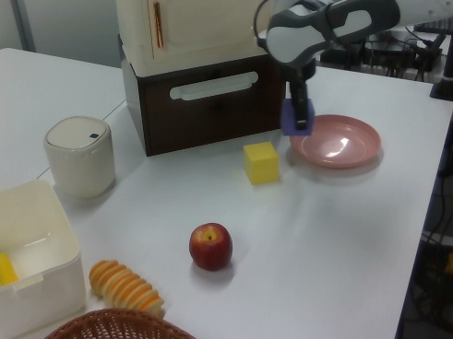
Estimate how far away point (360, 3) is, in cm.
81.0
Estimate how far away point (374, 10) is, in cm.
79.7
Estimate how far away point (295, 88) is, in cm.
113.3
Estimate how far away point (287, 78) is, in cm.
112.9
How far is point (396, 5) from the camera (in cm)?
78.1
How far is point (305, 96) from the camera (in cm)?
114.8
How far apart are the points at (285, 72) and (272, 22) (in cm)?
18.9
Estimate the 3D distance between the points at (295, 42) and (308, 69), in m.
0.200
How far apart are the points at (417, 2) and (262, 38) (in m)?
0.393
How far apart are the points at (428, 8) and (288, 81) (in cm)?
38.8
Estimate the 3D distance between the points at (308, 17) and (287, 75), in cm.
24.6
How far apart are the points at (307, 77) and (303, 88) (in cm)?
2.5
